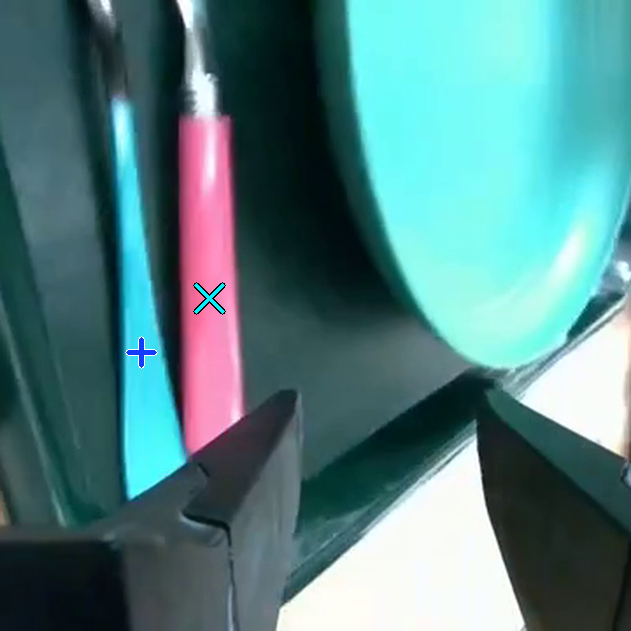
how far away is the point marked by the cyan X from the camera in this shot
About 14.9cm

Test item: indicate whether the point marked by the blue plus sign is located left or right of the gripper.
Left

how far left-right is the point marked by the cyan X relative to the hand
Left by 4.7cm

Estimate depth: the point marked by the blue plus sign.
About 14.3cm

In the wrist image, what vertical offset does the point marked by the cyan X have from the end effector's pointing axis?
Up by 1.0cm

